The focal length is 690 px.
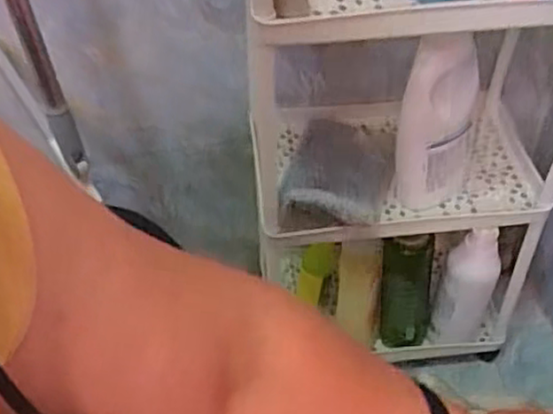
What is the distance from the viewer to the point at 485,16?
1.689 ft

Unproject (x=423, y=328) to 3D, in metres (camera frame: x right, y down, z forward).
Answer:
(0.190, 0.158, 0.880)

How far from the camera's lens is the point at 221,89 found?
2.599 ft

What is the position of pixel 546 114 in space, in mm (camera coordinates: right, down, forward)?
(346, -118, 866)

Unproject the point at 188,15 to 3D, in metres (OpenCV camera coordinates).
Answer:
(-0.092, -0.200, 0.725)

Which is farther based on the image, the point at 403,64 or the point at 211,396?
the point at 403,64

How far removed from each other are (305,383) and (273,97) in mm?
516

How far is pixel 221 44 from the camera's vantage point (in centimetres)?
75.3

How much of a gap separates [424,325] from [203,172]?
1.143 ft

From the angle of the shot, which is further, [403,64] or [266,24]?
[403,64]

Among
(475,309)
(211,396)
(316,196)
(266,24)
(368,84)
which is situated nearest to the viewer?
(211,396)

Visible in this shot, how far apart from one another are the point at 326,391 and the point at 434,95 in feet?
1.207

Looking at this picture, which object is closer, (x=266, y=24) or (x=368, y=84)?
(x=266, y=24)

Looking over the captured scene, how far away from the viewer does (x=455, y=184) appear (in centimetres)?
75.0

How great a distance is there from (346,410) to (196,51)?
0.498 m

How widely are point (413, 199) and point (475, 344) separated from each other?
0.880 feet

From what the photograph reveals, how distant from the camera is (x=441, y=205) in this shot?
0.747m

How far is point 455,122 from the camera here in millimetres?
665

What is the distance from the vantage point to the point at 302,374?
1.130 ft

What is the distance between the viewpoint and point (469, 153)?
0.811 meters

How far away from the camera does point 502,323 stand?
35.23 inches

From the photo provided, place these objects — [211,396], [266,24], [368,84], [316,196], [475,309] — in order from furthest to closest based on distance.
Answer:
[475,309] > [368,84] > [316,196] > [266,24] > [211,396]

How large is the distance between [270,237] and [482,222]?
22.4cm
